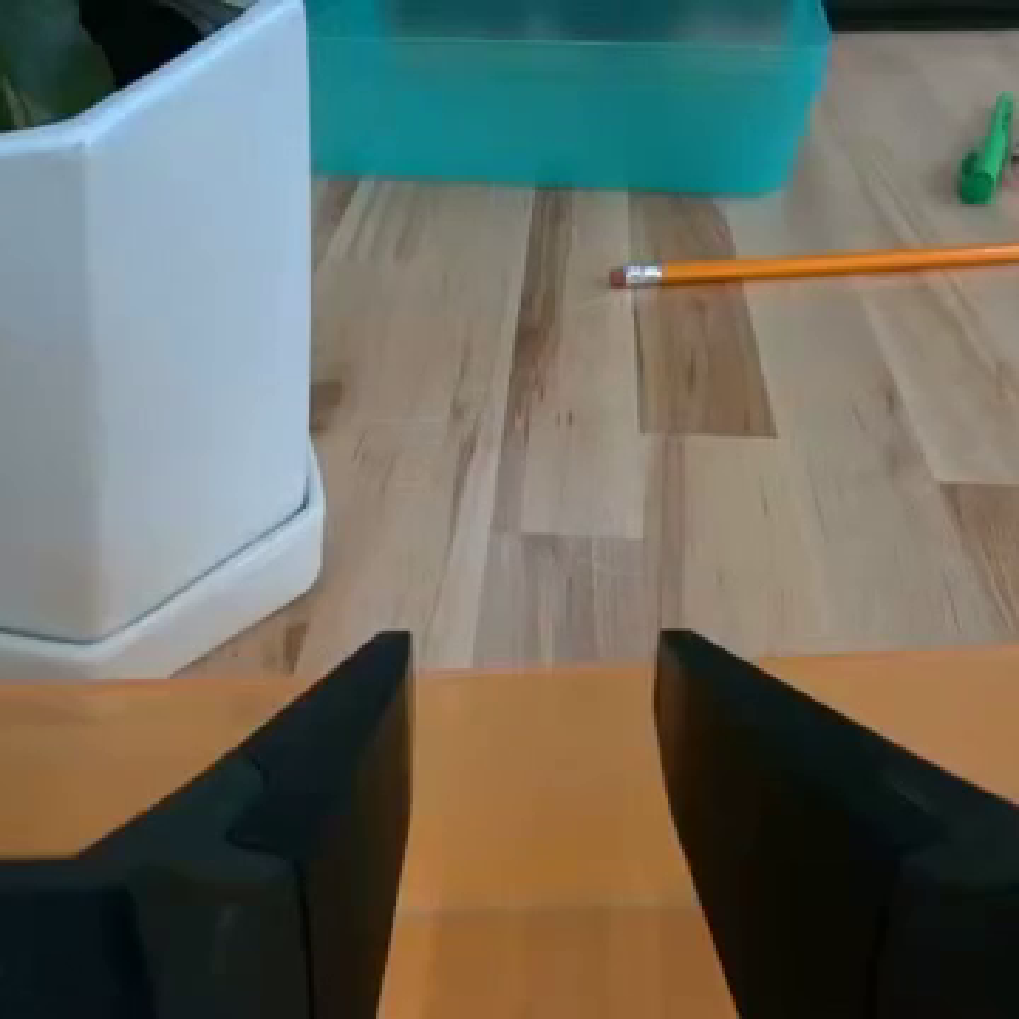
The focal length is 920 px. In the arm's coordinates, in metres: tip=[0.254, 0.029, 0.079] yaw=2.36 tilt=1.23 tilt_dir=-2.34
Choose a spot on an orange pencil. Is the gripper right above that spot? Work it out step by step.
Orange pencil: at (904, 258)
Spot straight below the gripper: (534, 996)
Gap right in the picture ~ 0.168 m
Gap up in the picture ~ 0.278 m
Picture right, in the arm's axes = (cos(yaw), sin(yaw)) = (cos(2.36), sin(2.36)) = (-0.710, 0.704)
Picture up, in the arm's axes = (-sin(yaw), cos(yaw)) = (-0.704, -0.710)
Move = gap right * picture right + gap up * picture up = 0.168 * (-0.710, 0.704) + 0.278 * (-0.704, -0.710) = (-0.315, -0.079) m
Target = tip + move = (0.254, 0.029) + (-0.315, -0.079) = (-0.061, -0.050) m
Length of the move = sqrt((-0.315)**2 + (-0.079)**2) = 0.325 m
Lined up (within 0.02 m)? 0.325 >= 0.02, so no
